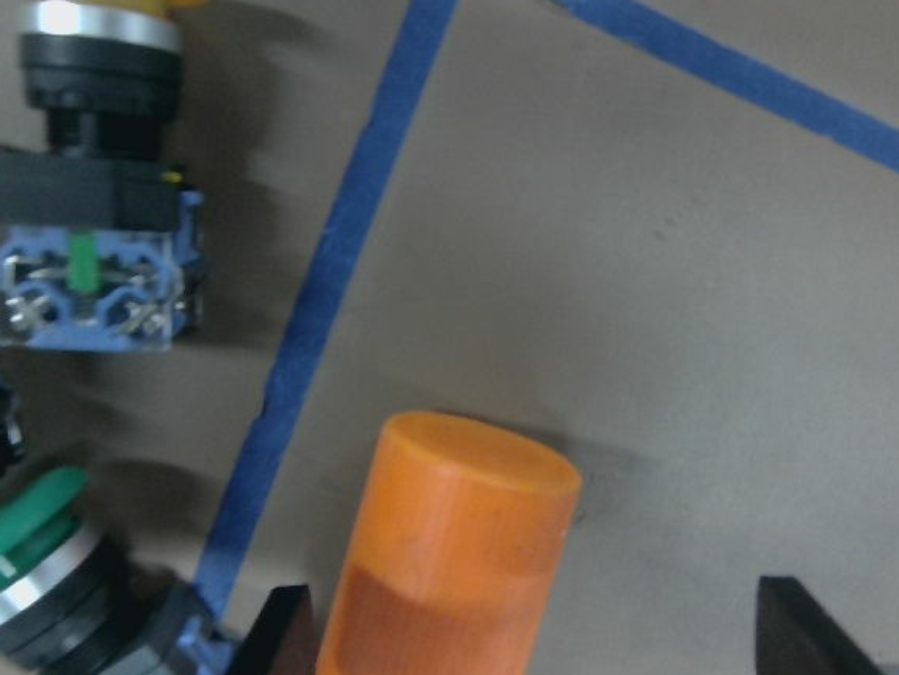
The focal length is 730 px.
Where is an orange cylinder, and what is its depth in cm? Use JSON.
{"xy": [443, 564], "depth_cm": 14.7}
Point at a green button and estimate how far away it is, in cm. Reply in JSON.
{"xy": [30, 564], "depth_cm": 14.6}
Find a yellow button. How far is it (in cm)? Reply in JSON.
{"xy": [93, 148], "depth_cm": 14.5}
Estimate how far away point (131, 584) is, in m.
0.165
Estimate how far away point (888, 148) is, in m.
0.193
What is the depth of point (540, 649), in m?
0.199
